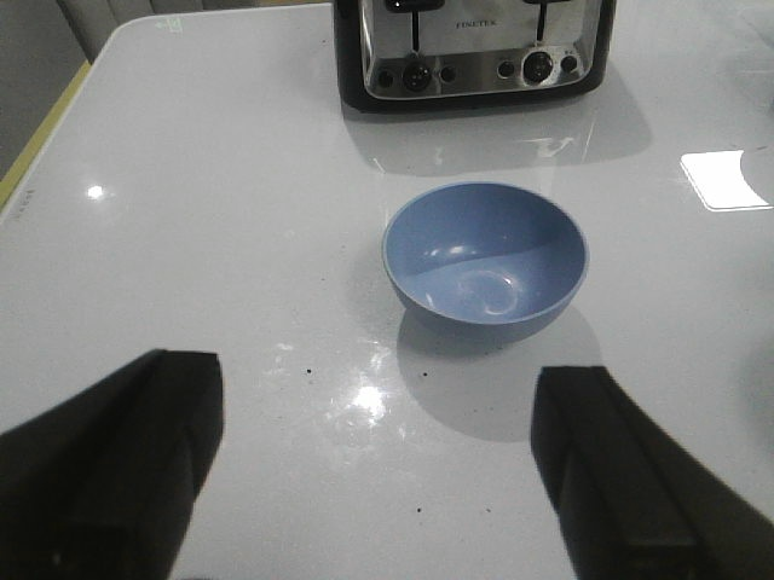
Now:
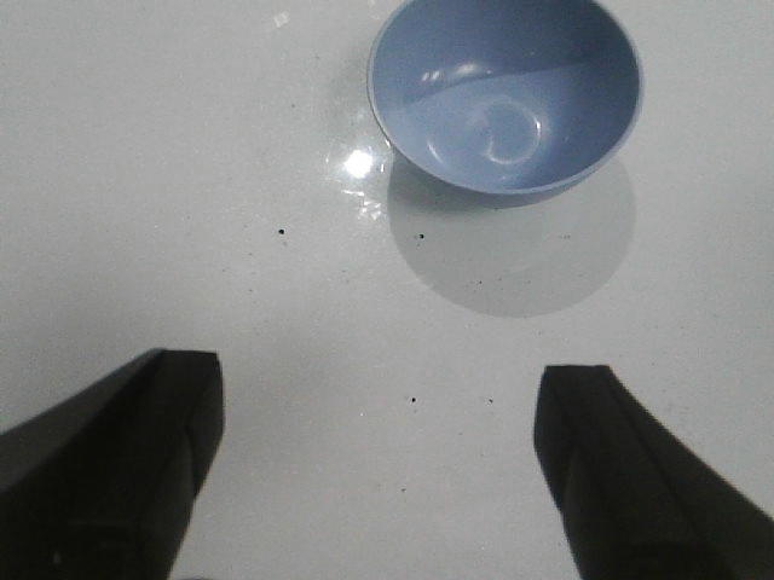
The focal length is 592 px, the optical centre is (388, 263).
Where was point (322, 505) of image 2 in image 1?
out of view
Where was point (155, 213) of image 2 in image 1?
hidden
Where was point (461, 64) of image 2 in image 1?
[453, 246]
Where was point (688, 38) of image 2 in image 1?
[628, 231]
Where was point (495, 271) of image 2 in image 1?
[487, 400]
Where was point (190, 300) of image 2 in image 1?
[228, 426]
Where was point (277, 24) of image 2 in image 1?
[312, 225]
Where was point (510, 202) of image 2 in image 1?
[494, 335]
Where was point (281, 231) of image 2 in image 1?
[308, 371]
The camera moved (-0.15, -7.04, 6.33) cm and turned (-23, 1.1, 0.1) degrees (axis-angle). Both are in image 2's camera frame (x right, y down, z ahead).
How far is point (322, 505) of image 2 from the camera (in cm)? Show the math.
In image 1: out of view, so can't triangulate
Depth by eye ≈ 28.0 cm
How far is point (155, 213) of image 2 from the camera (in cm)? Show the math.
In image 1: hidden, so can't triangulate
Depth by eye ≈ 33.8 cm
